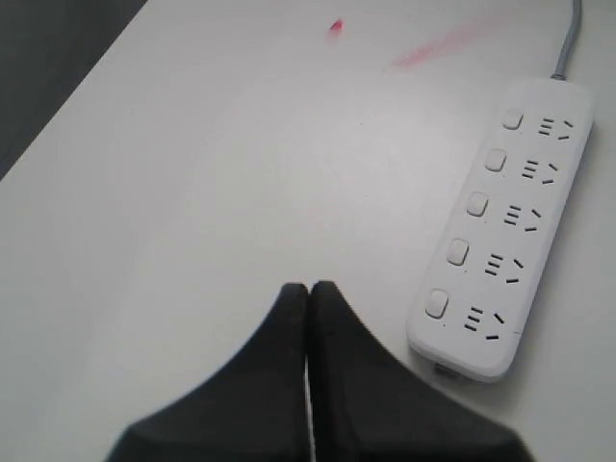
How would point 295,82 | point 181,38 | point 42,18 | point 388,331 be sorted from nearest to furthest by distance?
1. point 388,331
2. point 295,82
3. point 181,38
4. point 42,18

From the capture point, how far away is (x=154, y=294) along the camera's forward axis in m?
0.443

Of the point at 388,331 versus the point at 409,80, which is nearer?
the point at 388,331

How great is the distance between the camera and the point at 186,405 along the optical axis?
0.065m

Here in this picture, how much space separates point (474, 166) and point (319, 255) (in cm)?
14.9

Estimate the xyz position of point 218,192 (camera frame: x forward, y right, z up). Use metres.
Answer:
(0.484, -0.090, 0.018)

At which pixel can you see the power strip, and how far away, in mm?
(505, 226), 347 mm

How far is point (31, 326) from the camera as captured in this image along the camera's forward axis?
460 millimetres

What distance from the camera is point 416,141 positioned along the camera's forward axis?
449 mm

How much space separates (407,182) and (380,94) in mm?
112

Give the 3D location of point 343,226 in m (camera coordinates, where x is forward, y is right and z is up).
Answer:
(0.425, 0.033, -0.015)

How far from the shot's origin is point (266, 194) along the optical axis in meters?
0.466

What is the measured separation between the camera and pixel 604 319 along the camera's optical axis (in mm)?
331

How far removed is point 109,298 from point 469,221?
0.333m

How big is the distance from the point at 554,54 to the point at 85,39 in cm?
77.8

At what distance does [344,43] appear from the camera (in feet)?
1.782

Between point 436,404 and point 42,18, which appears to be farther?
point 42,18

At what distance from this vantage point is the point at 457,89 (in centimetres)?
46.6
